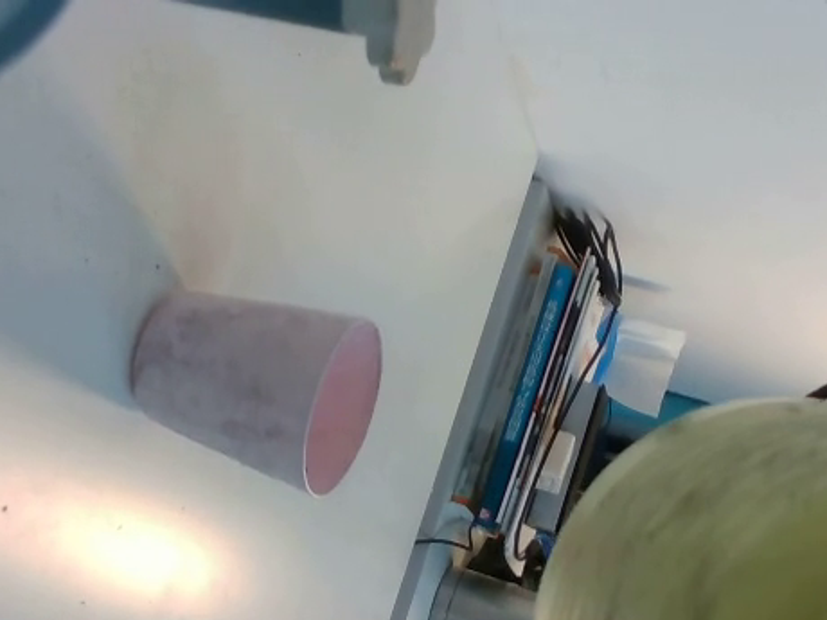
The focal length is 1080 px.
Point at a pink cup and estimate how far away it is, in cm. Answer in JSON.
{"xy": [257, 389], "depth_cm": 42.6}
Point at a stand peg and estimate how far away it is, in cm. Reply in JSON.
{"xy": [385, 27], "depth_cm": 24.9}
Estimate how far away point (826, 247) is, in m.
0.987
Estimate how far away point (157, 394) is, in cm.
44.8
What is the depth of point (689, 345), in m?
1.510
